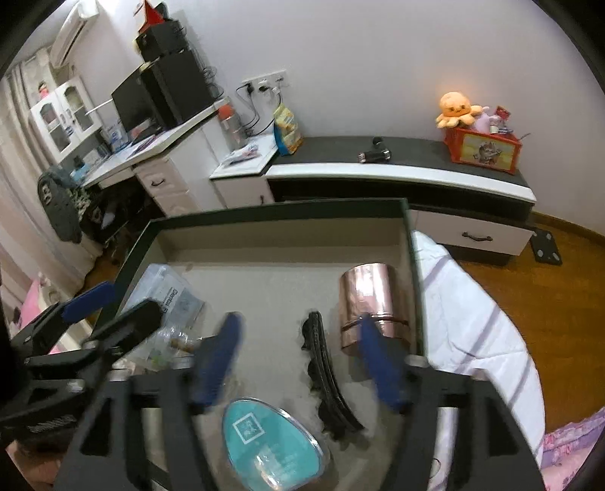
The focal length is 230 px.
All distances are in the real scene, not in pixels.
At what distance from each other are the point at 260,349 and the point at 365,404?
0.300 feet

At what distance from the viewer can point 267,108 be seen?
101.6 cm

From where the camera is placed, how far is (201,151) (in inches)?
37.74

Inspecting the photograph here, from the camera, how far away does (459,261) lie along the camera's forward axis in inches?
35.73

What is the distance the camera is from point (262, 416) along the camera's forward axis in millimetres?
112

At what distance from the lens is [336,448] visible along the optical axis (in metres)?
0.116

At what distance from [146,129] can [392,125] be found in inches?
60.11

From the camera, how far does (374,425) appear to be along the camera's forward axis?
0.395 feet

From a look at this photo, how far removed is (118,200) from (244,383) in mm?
1811

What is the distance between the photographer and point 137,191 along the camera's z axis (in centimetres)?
144.6

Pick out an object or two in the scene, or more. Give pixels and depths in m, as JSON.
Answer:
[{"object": "black hair clip", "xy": [327, 372], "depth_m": 0.139}, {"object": "copper cup", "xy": [373, 302], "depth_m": 0.133}]

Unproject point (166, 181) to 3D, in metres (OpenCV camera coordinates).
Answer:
(-0.602, -0.355, 0.904)

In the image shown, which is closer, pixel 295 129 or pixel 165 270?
pixel 165 270

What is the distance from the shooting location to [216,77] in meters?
0.918

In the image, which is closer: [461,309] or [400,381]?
[400,381]

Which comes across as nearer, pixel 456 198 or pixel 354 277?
pixel 354 277

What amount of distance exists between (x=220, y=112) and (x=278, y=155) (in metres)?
0.401

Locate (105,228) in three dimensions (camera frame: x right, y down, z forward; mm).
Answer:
(-1386, -218, 1246)
